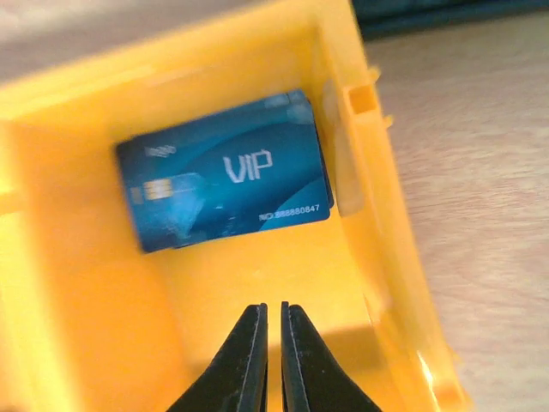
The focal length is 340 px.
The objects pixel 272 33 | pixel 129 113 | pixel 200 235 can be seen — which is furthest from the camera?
pixel 200 235

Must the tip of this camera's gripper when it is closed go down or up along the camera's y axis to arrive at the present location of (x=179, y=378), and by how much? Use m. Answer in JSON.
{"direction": "down", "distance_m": 0.055}

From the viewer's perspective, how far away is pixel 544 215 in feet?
0.541

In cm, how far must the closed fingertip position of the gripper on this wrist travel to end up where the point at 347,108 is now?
6.5

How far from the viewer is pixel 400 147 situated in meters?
0.170

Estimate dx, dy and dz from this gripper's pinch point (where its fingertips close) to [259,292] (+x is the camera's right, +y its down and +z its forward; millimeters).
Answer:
(-7, 12, 80)

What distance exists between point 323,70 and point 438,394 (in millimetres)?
106

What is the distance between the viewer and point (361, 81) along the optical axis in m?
0.096

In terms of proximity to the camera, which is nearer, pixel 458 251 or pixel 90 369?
pixel 90 369

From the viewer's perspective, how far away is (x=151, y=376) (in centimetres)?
14.6

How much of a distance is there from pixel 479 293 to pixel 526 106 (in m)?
0.095

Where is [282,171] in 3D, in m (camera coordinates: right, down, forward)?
(0.005, -0.014, 0.147)

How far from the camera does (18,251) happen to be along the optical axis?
0.104 metres

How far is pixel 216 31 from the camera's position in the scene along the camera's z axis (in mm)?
102

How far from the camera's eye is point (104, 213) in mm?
139

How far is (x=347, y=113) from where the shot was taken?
97 millimetres

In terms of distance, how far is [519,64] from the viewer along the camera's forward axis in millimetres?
163

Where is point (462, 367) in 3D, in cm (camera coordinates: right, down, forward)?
(9.8, 8.4, 17.1)

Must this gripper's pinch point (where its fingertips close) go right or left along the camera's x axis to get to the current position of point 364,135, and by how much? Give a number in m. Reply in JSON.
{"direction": "right", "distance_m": 0.026}

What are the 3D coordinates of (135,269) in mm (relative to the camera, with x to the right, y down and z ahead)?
(-62, 30, 153)

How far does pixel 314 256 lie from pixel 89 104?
119mm

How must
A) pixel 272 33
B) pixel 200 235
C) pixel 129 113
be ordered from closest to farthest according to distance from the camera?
pixel 272 33 → pixel 129 113 → pixel 200 235

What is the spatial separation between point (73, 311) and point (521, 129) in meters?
0.210

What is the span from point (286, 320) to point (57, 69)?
0.188m

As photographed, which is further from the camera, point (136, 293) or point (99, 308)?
point (136, 293)

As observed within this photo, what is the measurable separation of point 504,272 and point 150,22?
224mm
